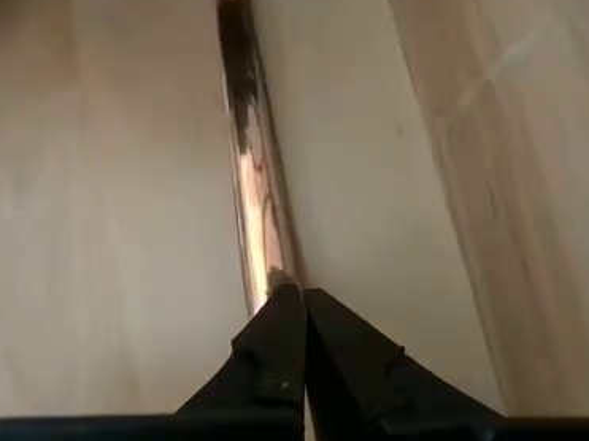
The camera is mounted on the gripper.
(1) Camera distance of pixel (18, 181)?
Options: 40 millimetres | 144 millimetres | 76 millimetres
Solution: 144 millimetres
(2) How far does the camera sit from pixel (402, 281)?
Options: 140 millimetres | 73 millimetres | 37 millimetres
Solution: 140 millimetres
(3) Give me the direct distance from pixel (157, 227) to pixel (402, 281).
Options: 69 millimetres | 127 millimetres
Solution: 69 millimetres
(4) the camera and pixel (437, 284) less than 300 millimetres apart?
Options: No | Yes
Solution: Yes
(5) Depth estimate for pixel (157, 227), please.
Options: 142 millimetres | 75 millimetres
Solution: 142 millimetres
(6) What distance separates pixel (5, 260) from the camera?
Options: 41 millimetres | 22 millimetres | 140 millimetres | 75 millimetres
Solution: 140 millimetres
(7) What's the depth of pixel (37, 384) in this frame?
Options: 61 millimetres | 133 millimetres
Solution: 133 millimetres
